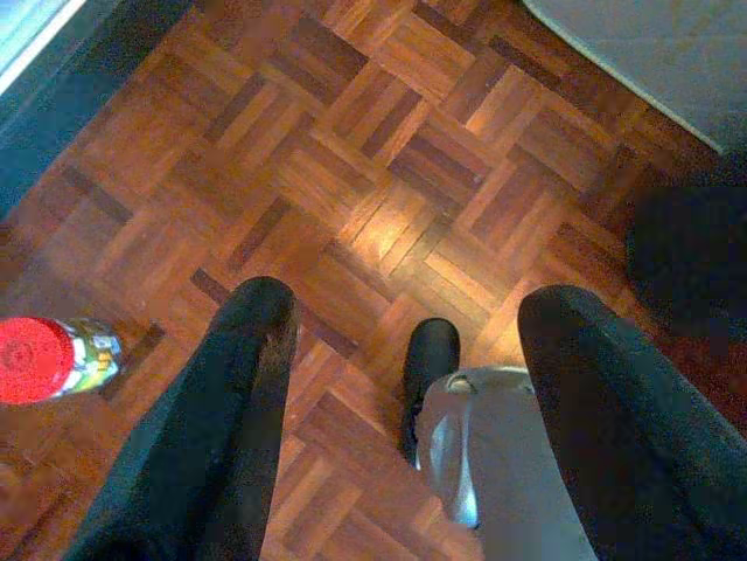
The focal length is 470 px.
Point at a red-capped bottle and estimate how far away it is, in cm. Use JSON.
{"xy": [58, 357], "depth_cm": 54.7}
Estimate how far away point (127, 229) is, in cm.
67.6
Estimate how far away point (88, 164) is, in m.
0.686
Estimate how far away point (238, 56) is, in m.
0.698
